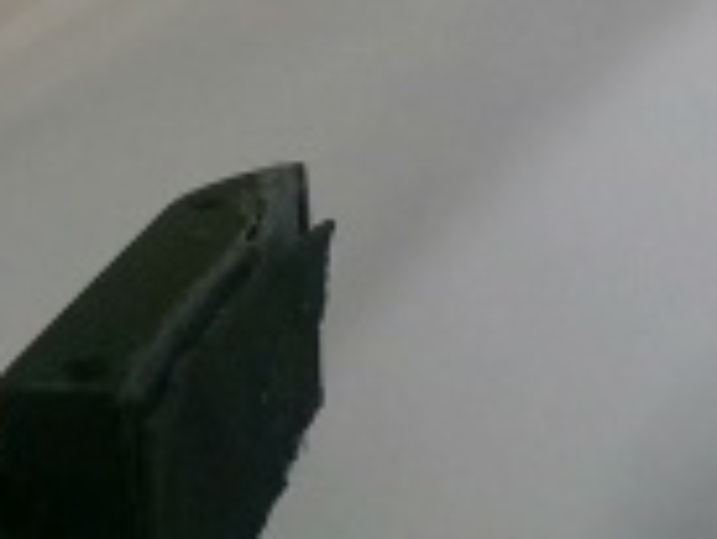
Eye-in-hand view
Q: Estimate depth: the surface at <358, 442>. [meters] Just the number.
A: 0.195
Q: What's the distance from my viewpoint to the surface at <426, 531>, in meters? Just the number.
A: 0.186
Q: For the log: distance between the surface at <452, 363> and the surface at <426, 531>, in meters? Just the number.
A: 0.029
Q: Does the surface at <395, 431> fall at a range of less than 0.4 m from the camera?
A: Yes
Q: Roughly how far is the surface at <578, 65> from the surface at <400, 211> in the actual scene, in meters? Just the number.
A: 0.050
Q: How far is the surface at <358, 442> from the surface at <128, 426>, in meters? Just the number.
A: 0.125
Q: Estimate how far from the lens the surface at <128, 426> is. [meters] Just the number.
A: 0.073
